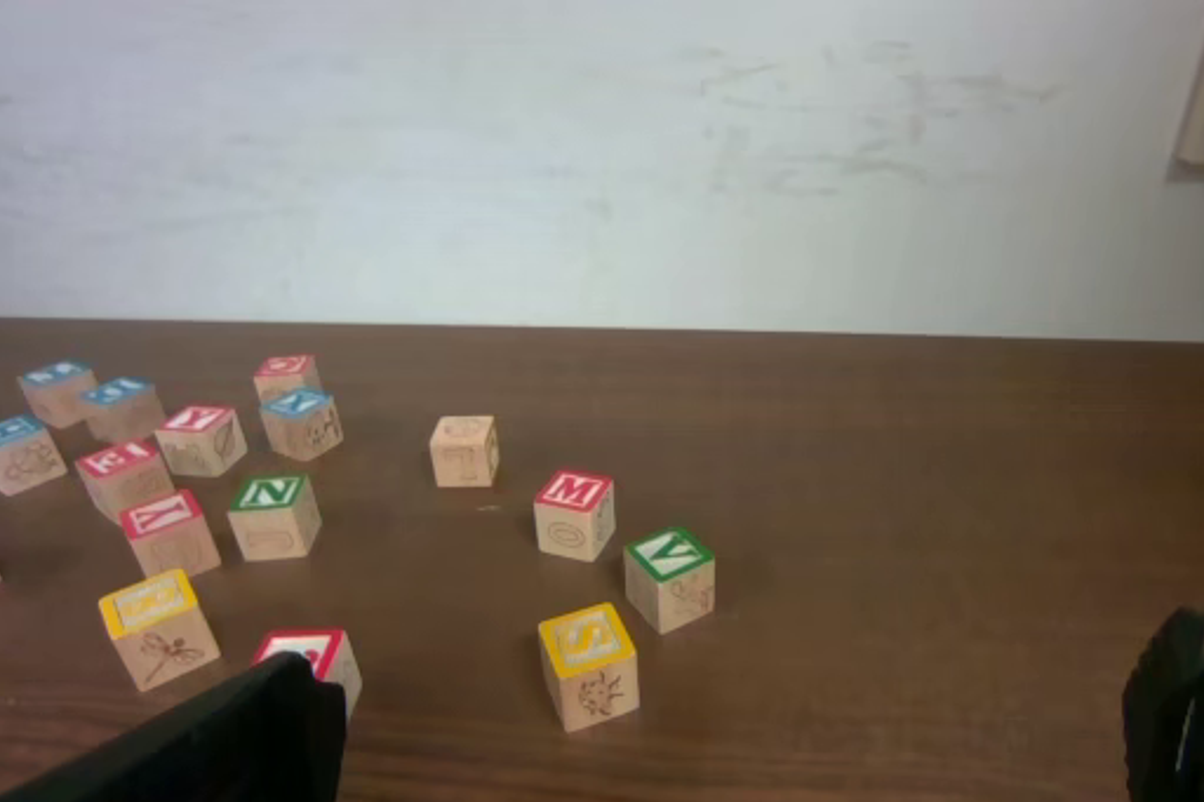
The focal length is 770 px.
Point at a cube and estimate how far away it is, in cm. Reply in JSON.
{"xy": [12, 450], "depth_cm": 41.7}
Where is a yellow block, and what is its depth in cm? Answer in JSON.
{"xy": [161, 598], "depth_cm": 31.0}
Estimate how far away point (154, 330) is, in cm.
62.0
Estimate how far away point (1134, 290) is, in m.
0.600
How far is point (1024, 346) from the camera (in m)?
0.611
